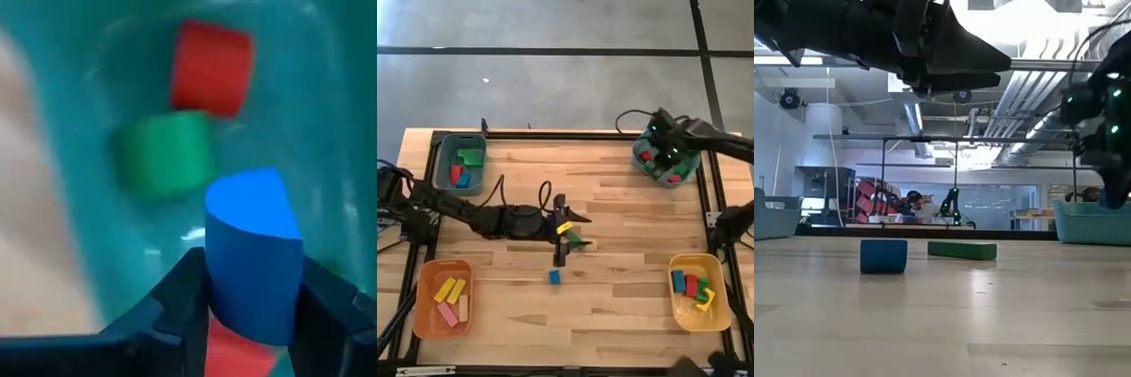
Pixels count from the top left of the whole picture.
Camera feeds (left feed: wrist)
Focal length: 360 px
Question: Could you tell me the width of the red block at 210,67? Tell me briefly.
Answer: The red block at 210,67 has a width of 1.3 in.

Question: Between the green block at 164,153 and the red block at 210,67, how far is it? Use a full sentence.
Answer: The Euclidean distance from the red block at 210,67 to the green block at 164,153 measures 1.6 in.

